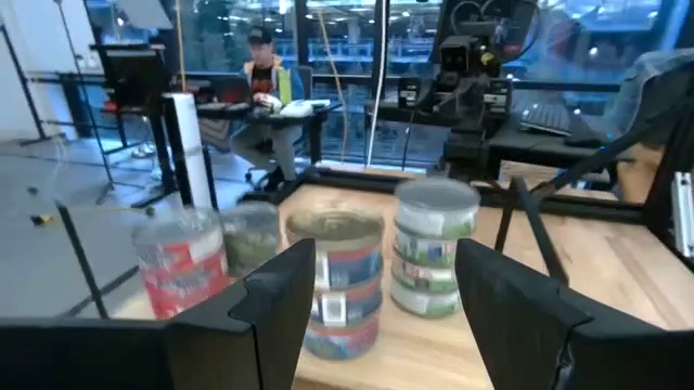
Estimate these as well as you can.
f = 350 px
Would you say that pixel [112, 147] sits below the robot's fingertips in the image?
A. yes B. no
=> B
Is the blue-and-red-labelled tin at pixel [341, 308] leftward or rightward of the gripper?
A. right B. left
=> B
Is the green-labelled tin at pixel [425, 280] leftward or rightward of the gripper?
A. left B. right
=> B
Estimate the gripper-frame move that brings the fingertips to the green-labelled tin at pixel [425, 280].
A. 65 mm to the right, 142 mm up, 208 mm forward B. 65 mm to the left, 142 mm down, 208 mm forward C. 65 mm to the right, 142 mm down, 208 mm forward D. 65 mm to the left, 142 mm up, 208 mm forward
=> C
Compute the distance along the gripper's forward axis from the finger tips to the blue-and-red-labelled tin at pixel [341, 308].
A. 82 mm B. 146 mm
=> B
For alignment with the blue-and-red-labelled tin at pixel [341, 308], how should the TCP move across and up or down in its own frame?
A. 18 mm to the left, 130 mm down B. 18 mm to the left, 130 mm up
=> A
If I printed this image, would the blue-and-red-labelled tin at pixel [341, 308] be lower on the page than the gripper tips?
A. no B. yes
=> B
